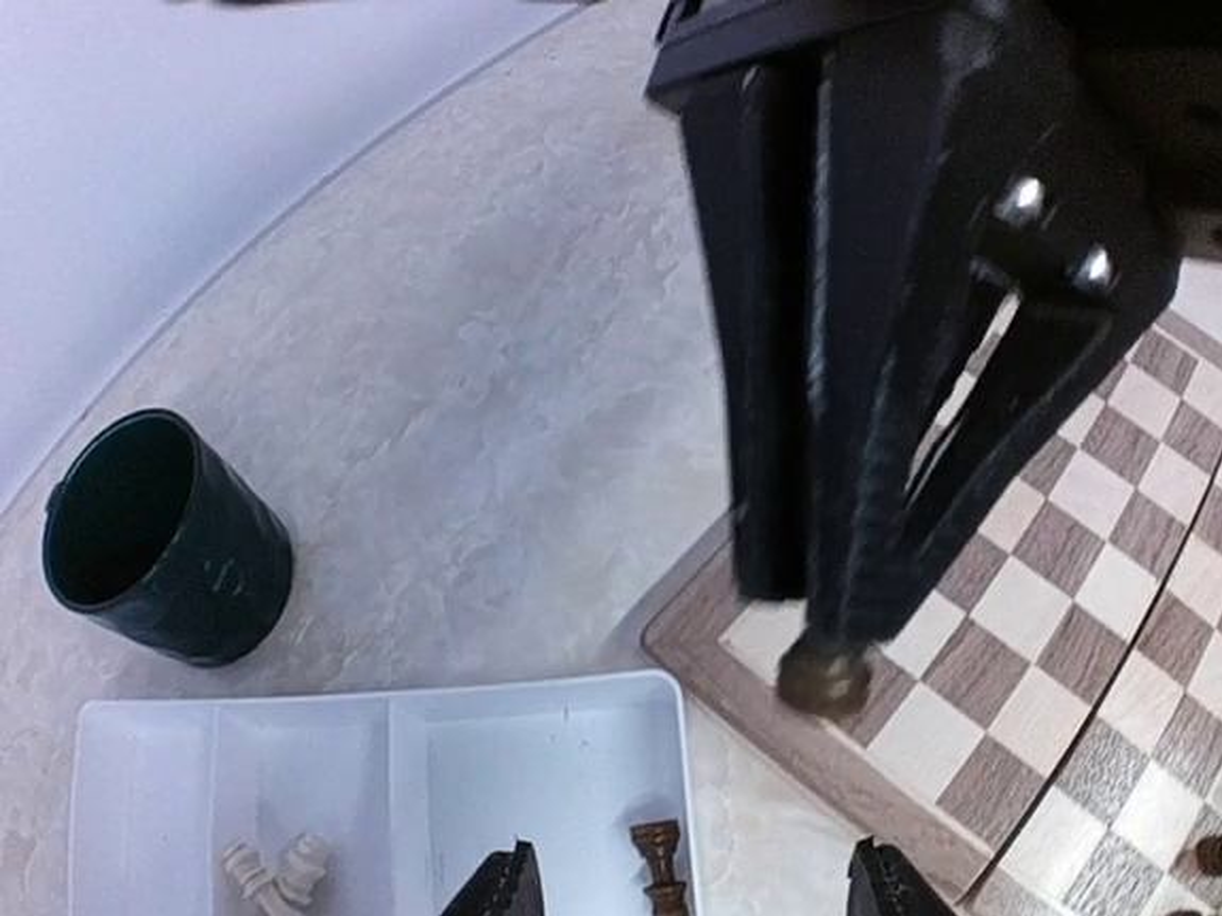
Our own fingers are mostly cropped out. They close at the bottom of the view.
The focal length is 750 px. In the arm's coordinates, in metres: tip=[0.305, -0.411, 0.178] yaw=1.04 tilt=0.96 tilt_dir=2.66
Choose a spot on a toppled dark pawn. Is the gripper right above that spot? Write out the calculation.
Toppled dark pawn: pixel (1220, 855)
Where the gripper would land: (727, 885)
Error right in the image ≈ 0.174 m
Error up in the image ≈ -0.015 m (measured in the arm's xy plane; from this camera angle, the point appears above the landing spot)
Image right, in the arm's axes = (cos(yaw), sin(yaw)) = (cos(1.04), sin(1.04)) = (0.506, 0.862)
Image up, in the arm's axes = (-sin(yaw), cos(yaw)) = (-0.862, 0.506)
Move = error right × image right + error up × image up = 0.174 × (0.506, 0.862) + (-0.015) × (-0.862, 0.506) = (0.101, 0.142) m
Target = tip + move = (0.305, -0.411) + (0.101, 0.142) = (0.406, -0.269) m
Distance to move = √(0.101² + 0.142²) = 0.174 m
Lined up (within 0.02 m)? 0.174 ≥ 0.02, so no
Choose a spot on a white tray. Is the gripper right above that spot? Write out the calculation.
White tray: pixel (421, 781)
Where the gripper would land: (727, 885)
Error right in the image ≈ -0.114 m
Error up in the image ≈ 0.036 m
Image right, in the arm's axes = (cos(yaw), sin(yaw)) = (cos(1.04), sin(1.04)) = (0.506, 0.862)
Image up, in the arm's axes = (-sin(yaw), cos(yaw)) = (-0.862, 0.506)
Move = error right × image right + error up × image up = -0.114 × (0.506, 0.862) + 0.036 × (-0.862, 0.506) = (-0.089, -0.080) m
Target = tip + move = (0.305, -0.411) + (-0.089, -0.080) = (0.216, -0.491) m
Distance to move = √((-0.089)² + (-0.080)²) = 0.120 m
Lined up (within 0.02 m)? 0.120 ≥ 0.02, so no
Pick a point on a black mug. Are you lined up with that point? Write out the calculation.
Black mug: pixel (162, 500)
Where the gripper would land: (727, 885)
Error right in the image ≈ -0.243 m
Error up in the image ≈ 0.141 m
Image right, in the arm's axes = (cos(yaw), sin(yaw)) = (cos(1.04), sin(1.04)) = (0.506, 0.862)
Image up, in the arm's axes = (-sin(yaw), cos(yaw)) = (-0.862, 0.506)
Move = error right × image right + error up × image up = -0.243 × (0.506, 0.862) + 0.141 × (-0.862, 0.506) = (-0.244, -0.138) m
Target = tip + move = (0.305, -0.411) + (-0.244, -0.138) = (0.061, -0.549) m
Distance to move = √((-0.244)² + (-0.138)²) = 0.280 m
Lined up (within 0.02 m)? 0.280 ≥ 0.02, so no
